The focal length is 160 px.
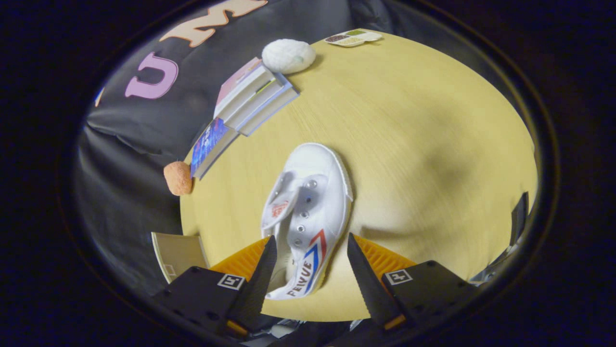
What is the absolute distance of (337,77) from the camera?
0.26 metres

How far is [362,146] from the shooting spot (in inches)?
8.33

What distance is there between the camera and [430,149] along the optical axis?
161 millimetres

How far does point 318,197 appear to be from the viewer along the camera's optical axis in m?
0.19

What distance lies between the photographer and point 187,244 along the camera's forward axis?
0.33 meters

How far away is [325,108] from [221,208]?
1.180ft

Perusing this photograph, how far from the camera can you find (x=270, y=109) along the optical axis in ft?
1.04

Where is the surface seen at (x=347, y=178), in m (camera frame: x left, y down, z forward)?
(-0.043, -0.001, 0.190)

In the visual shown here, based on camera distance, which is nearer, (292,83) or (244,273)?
(244,273)

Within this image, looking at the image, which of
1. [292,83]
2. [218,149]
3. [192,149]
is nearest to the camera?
[292,83]

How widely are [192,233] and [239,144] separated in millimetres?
442

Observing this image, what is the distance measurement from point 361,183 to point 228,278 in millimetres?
187

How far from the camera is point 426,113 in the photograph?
170mm

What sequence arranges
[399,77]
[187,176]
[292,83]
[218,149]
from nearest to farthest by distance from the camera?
[399,77]
[292,83]
[218,149]
[187,176]

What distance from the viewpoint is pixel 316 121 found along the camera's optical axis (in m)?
0.26

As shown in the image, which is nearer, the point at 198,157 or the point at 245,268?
the point at 245,268

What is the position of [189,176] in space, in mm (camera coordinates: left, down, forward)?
(478, -13, 480)

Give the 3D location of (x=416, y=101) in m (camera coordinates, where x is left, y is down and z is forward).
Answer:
(-0.165, -0.141, 0.179)

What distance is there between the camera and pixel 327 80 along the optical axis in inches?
10.72

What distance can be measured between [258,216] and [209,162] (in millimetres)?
299

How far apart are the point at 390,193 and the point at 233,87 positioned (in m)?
0.43

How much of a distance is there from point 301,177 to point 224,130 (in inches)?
12.47

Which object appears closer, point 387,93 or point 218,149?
point 387,93
